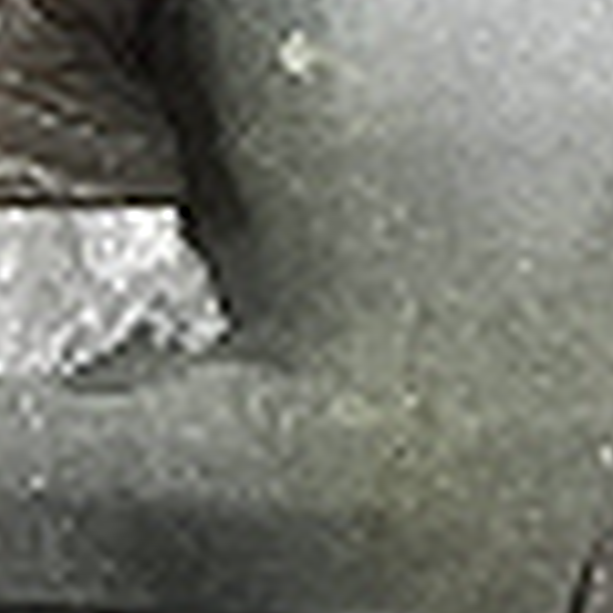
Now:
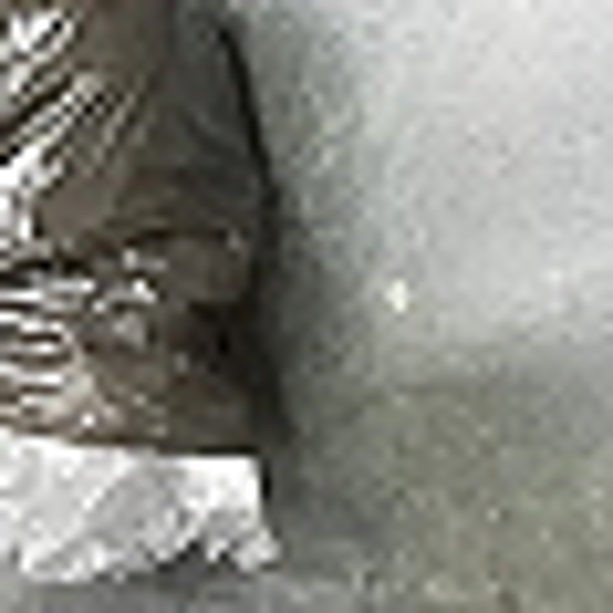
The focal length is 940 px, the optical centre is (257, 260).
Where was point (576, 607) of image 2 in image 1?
[506, 416]
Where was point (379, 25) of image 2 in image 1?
out of view
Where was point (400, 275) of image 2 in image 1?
[299, 28]
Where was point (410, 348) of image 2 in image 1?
[310, 120]
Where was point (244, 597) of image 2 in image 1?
[137, 440]
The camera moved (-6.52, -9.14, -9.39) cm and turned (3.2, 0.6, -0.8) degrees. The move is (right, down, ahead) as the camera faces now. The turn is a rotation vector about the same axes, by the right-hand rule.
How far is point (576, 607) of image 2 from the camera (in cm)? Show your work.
In image 1: (506, 416)
Lens distortion: small
Without the rotation = (506, 416) rotated by (-3.2, -0.6, 0.8) degrees = (496, 473)
Parallax in y = 473 - 607 = -134 px
Pixels from centre = 473 - 260 = 213 px
Depth = (focal length * move down - pixels from centre * move ahead) / parallax = (940 * (-9.14) - 213 * (-9.39)) / (-134) = (-8591.6 - (-2000.07)) / (-134) = -6591.53 / (-134) = 49.2 cm
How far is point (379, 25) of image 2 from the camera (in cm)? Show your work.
In image 1: out of view, so can't triangulate
Estimated depth ≈ 52.7 cm
